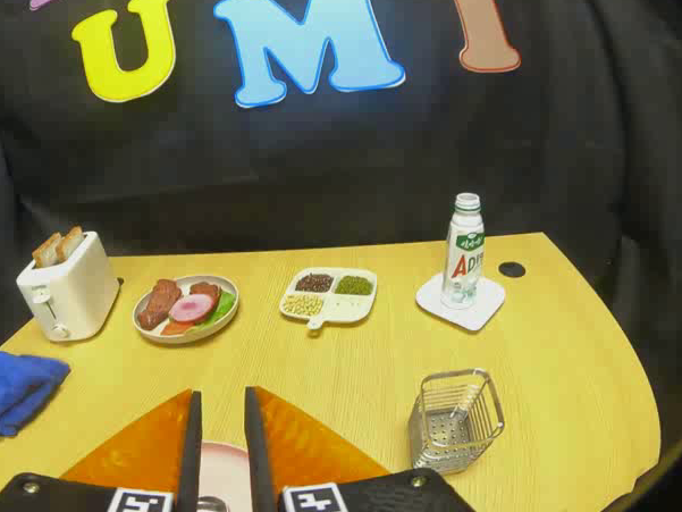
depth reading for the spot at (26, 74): 61.1 cm
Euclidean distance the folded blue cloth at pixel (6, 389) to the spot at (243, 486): 36.0 cm
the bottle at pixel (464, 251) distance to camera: 55.1 cm
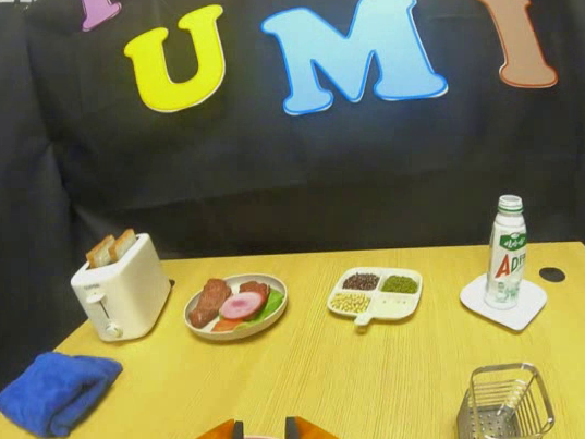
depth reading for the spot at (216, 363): 48.8 cm
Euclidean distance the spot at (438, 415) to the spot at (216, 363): 33.2 cm
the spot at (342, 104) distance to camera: 74.7 cm
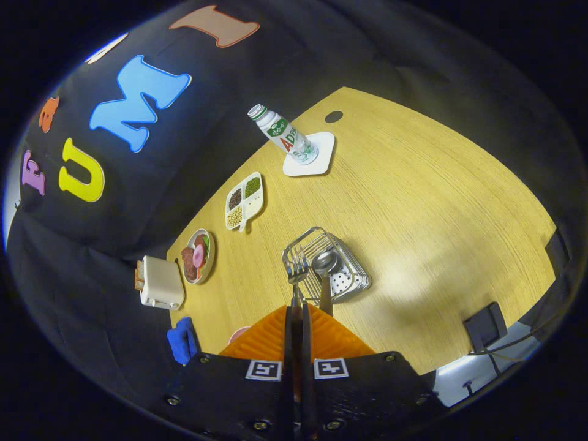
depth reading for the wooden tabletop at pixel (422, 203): 26.5 cm
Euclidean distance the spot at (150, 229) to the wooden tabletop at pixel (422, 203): 102.4 cm
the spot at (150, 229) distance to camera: 78.0 cm
